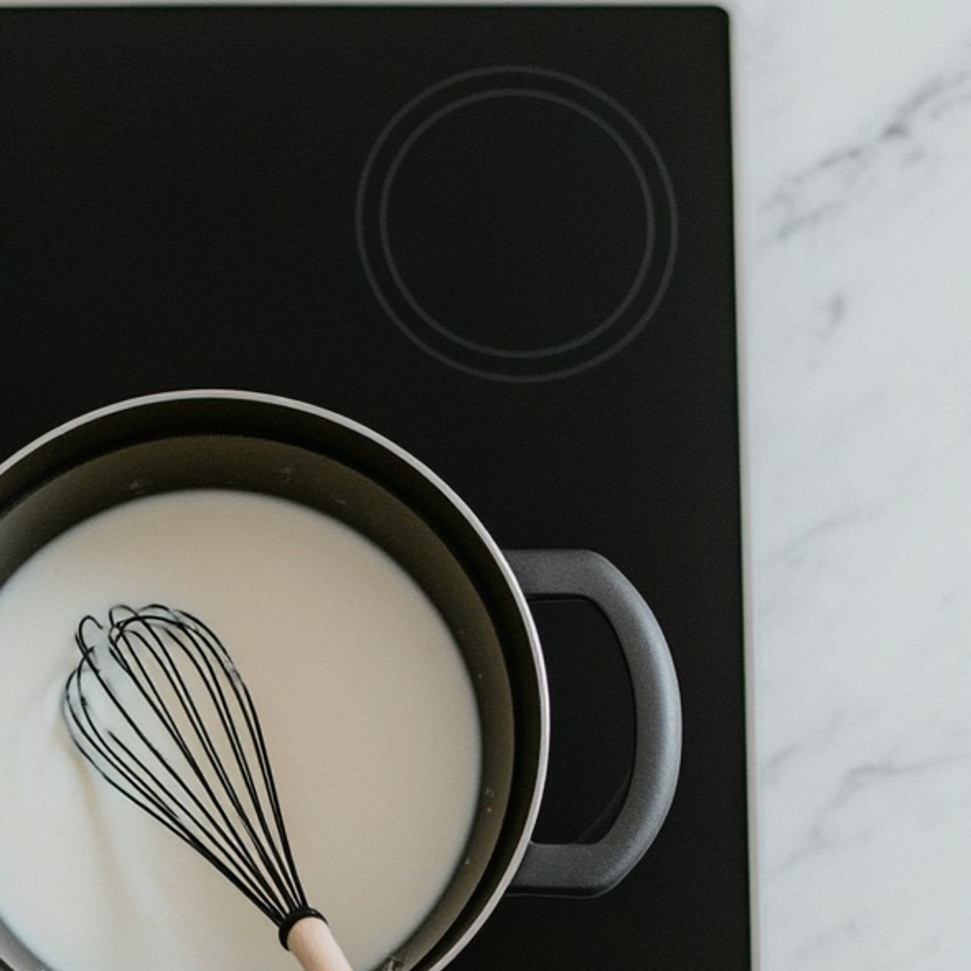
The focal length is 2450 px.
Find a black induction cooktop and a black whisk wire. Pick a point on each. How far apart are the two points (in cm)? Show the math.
Black induction cooktop: pixel (332, 290), depth ≈ 84.7 cm
Black whisk wire: pixel (183, 744), depth ≈ 81.4 cm
Offset in the image plane ≈ 16.5 cm
Depth offset = 84.7 - 81.4 = 3.3 cm
Total distance = sqrt(offset in the image plane^2 + depth offset^2) = sqrt(16.5^2 + 3.3^2) = 16.8 cm
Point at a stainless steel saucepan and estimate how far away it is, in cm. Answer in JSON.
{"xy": [383, 518], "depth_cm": 79.7}
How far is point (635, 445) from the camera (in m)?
0.84
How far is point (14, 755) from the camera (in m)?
0.81
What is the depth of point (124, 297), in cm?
84.6
